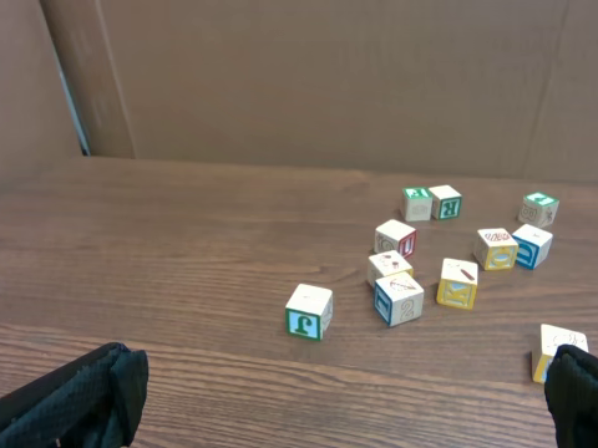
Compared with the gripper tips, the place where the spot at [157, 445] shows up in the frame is lower.
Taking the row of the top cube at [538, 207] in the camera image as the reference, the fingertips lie below it.
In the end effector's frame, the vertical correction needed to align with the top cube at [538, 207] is 11.1cm down.
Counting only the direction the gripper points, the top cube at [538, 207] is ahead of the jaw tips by 35.1cm.
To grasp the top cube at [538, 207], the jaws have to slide right.
